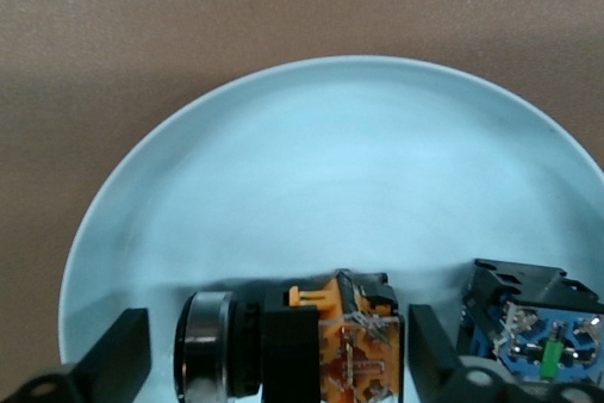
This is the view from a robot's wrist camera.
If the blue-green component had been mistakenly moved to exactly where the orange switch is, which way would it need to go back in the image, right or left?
Right
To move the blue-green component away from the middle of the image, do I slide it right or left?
Right
